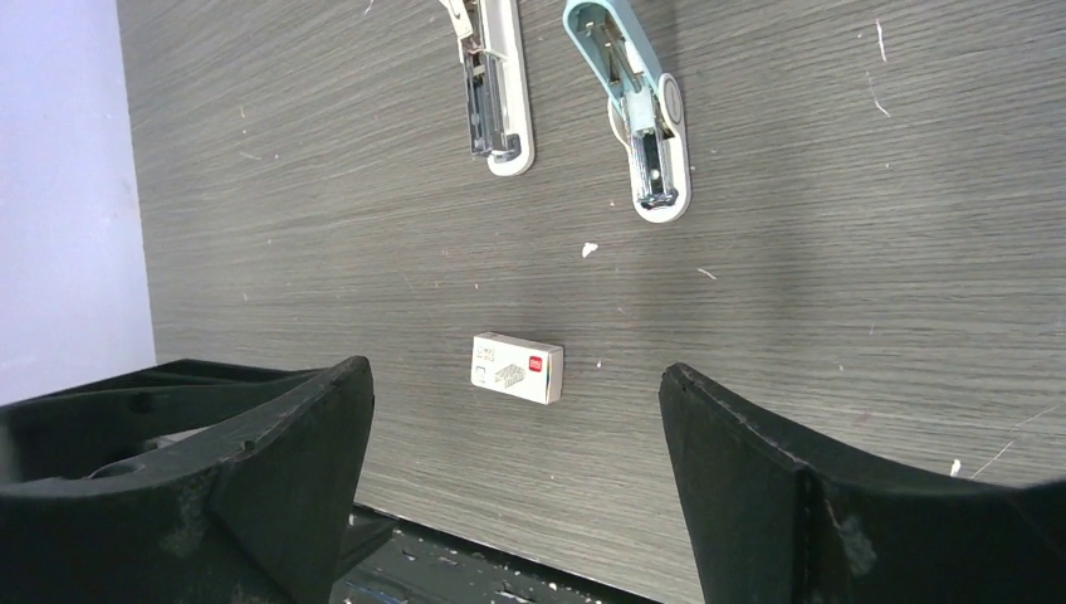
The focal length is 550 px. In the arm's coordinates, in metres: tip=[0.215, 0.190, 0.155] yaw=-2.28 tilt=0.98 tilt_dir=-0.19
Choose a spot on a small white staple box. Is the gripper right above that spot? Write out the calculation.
Small white staple box: at (516, 368)
Going straight down, the gripper lands at: (695, 328)
Gap right in the image ≈ -0.096 m
Gap up in the image ≈ -0.027 m
Image right, in the arm's axes = (cos(yaw), sin(yaw)) = (cos(-2.28), sin(-2.28)) = (-0.651, -0.759)
Image up, in the arm's axes = (-sin(yaw), cos(yaw)) = (0.759, -0.651)
Move = gap right · image right + gap up · image up = -0.096 · (-0.651, -0.759) + (-0.027) · (0.759, -0.651) = (0.042, 0.090) m
Goal = tip + move = (0.215, 0.190) + (0.042, 0.090) = (0.257, 0.280) m
Length of the move = √(0.042² + 0.090²) = 0.099 m
Lined up (within 0.02 m)? 0.099 ≥ 0.02, so no
